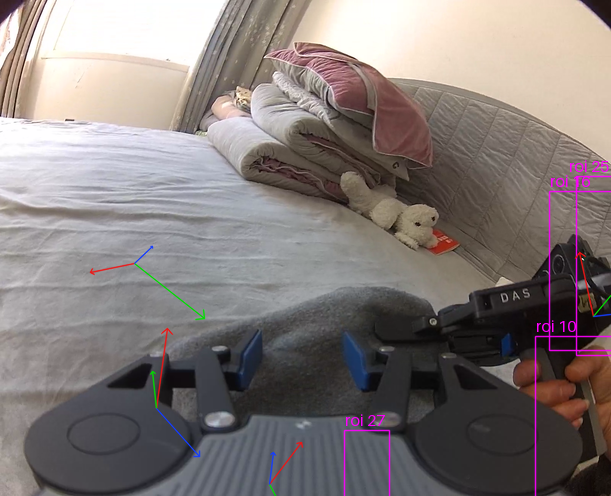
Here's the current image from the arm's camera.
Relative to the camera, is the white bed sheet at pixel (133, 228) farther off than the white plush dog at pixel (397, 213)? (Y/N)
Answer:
N.
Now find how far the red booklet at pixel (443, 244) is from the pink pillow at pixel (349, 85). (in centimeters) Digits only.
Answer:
54.5
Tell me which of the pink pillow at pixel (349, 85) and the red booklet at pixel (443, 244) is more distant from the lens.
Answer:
red booklet
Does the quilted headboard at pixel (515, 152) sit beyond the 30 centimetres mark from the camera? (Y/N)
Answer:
Y.
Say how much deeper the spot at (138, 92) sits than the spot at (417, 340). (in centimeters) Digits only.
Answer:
150.1
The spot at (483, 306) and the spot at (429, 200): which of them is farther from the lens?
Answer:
spot at (429, 200)
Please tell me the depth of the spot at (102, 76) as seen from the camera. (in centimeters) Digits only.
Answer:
141.1
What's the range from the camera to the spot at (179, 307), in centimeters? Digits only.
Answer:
25.0
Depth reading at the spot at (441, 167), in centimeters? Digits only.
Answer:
95.7
